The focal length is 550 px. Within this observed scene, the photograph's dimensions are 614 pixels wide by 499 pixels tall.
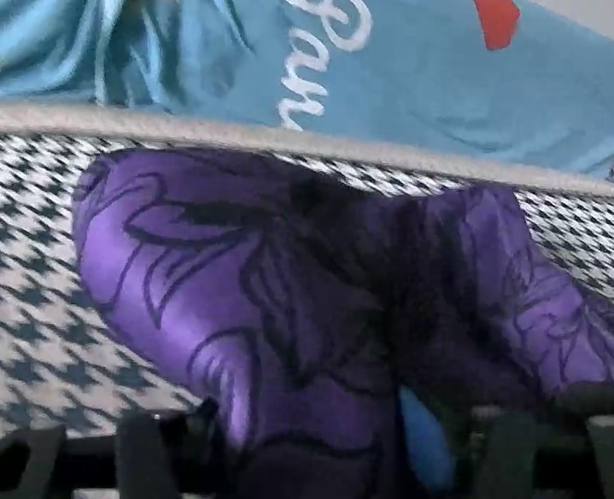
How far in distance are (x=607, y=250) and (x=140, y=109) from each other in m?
0.397

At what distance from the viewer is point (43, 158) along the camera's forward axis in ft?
1.026

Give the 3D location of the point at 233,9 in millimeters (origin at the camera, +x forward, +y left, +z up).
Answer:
(371, 55, 176)

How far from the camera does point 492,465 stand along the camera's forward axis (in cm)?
7.6

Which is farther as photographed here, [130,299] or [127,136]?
[127,136]

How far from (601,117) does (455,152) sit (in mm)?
208

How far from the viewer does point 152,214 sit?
14.2cm

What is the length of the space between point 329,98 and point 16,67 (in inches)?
9.57

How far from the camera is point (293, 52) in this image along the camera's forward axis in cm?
40.0

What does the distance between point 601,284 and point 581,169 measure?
0.222 m

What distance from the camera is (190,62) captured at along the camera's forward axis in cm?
37.4

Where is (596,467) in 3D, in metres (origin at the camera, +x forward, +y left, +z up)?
(0.073, -0.046, -0.035)

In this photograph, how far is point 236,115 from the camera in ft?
1.322

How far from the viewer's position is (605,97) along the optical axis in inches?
20.80

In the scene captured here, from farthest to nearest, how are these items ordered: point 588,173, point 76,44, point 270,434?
1. point 588,173
2. point 76,44
3. point 270,434

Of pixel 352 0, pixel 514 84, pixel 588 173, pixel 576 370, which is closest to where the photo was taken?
pixel 576 370

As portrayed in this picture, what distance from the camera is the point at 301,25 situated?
0.393 m

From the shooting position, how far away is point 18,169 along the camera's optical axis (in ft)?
0.974

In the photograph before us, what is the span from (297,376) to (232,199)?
55 mm

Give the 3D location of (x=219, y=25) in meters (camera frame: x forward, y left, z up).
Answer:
(0.372, 0.065, 0.164)

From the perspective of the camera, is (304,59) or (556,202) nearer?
(304,59)

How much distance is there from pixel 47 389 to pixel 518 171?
0.445m

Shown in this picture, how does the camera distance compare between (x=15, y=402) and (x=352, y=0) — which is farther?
(x=352, y=0)
